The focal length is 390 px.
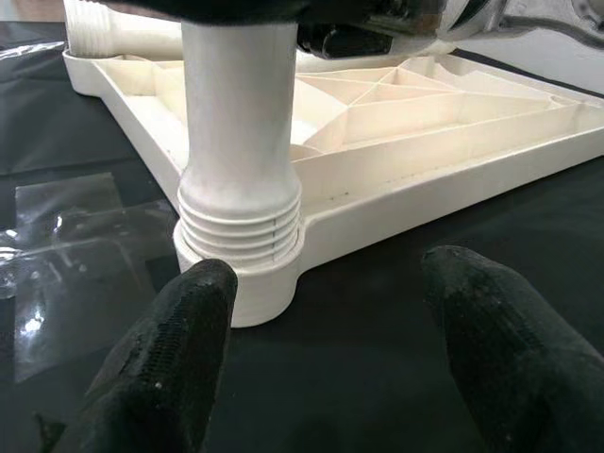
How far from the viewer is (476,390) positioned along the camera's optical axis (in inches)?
2.84

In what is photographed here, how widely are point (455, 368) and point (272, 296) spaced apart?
4.02 inches

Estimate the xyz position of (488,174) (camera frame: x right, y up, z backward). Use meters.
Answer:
(0.128, 0.038, -0.266)

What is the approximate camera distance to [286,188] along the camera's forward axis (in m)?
0.151

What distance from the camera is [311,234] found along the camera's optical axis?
194 millimetres

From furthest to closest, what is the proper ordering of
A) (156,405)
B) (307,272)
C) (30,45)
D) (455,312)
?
(30,45)
(307,272)
(455,312)
(156,405)

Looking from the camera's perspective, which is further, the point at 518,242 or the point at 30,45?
the point at 30,45

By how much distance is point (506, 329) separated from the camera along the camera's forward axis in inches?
2.61

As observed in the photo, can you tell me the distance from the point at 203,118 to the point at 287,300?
9.5 centimetres

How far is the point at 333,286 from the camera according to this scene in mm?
207

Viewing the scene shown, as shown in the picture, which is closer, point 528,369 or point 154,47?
point 528,369

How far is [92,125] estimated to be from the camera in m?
0.343

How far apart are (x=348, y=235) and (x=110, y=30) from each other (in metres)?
0.313

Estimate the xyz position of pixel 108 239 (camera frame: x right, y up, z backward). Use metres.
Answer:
(-0.117, -0.006, -0.228)

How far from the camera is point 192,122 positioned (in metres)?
0.134

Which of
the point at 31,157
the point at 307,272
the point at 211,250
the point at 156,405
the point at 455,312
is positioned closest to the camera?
the point at 156,405

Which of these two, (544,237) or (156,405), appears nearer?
(156,405)

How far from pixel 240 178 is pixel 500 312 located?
98mm

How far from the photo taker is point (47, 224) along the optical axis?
0.767 ft

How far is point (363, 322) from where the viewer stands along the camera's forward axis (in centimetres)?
18.9

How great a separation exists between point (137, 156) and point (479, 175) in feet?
0.859

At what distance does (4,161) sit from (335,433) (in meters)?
0.301

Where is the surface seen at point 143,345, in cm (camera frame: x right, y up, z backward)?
(-2.7, -2.0, -6.4)
